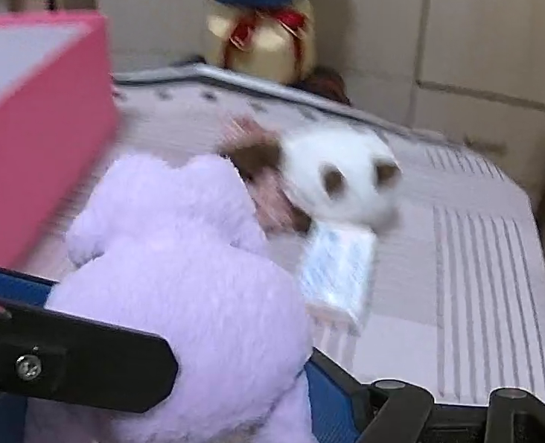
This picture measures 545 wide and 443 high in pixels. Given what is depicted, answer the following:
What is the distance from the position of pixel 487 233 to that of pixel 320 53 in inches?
30.81

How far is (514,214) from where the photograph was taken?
448 millimetres

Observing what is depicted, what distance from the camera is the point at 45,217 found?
14.58 inches

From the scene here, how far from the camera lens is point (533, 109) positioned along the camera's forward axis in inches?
42.76

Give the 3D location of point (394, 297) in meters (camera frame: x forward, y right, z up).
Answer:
(0.350, 0.079, -0.048)

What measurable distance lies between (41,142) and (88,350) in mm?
284

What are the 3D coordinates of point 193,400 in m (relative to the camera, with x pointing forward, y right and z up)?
(0.116, -0.016, -0.039)

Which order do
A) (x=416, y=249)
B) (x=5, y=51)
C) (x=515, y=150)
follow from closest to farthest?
(x=416, y=249)
(x=5, y=51)
(x=515, y=150)

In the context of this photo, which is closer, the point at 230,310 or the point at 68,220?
the point at 230,310

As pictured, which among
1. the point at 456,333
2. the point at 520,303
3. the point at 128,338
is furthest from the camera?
the point at 520,303

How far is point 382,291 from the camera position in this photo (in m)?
0.353

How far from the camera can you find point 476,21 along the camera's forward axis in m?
1.015

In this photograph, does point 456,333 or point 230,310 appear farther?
point 456,333

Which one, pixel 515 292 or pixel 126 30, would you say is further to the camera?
pixel 126 30

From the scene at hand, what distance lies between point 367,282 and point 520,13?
91.2 centimetres

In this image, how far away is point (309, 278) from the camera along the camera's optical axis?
32.7 centimetres

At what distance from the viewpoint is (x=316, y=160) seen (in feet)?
1.181

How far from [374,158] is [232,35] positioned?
62.4 cm

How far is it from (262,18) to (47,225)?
2.101 feet

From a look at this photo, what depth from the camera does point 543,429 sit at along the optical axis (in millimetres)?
81

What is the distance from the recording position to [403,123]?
116.8cm

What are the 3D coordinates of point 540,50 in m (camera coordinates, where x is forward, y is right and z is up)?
(1.015, 0.564, 0.346)

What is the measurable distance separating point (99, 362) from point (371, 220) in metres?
0.295
